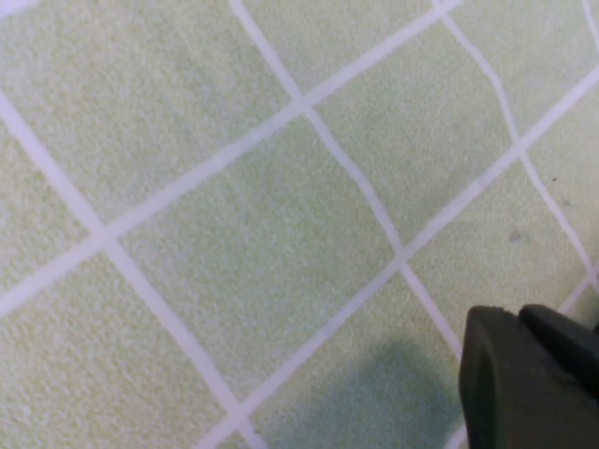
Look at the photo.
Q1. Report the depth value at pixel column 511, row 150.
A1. 13.6 centimeters

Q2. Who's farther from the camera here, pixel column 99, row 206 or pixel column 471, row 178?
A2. Pixel column 471, row 178

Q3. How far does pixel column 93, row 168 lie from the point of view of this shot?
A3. 9.1 centimeters

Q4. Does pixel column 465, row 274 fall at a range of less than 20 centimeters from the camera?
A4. Yes

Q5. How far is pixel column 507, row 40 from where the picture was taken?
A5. 13.9 centimeters

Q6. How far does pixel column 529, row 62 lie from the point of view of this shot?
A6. 14.2 centimeters

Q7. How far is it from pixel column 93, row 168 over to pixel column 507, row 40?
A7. 10.3 centimeters

